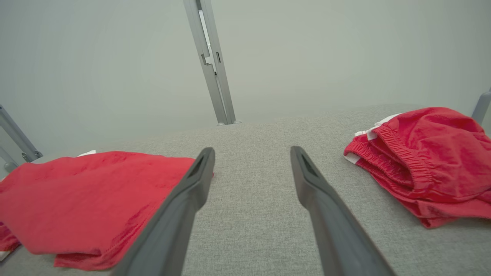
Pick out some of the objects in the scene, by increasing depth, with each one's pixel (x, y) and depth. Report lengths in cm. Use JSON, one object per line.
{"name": "red cloth", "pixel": [436, 162], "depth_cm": 18.3}
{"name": "red cloth", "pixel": [87, 211], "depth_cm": 22.3}
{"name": "grey metal post", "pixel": [194, 23], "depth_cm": 59.7}

